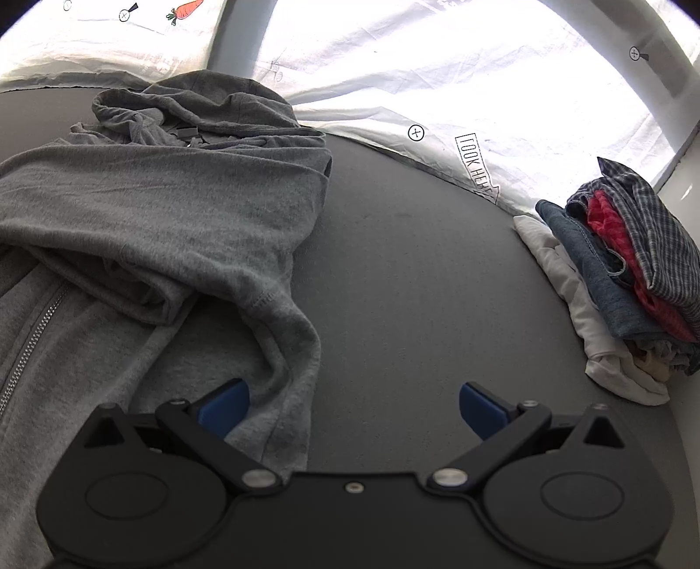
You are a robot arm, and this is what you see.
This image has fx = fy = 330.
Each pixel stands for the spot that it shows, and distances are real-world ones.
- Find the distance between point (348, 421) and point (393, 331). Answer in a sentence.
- The distance separating point (348, 421) and point (393, 331) is roughly 78mm.
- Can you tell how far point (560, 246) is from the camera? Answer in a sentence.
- The range from the camera to point (560, 246) is 407mm.
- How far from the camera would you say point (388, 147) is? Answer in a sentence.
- The z-distance from the camera to point (388, 147) is 460mm.
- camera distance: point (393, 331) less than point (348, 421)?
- no
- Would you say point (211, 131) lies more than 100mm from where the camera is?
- yes
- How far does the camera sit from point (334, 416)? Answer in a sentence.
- The distance between the lens and point (334, 416) is 163mm.
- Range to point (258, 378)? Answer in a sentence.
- The distance between the lens and point (258, 378) is 149mm.
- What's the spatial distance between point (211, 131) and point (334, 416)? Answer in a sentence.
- The estimated distance from point (334, 416) to point (211, 131) is 328mm.
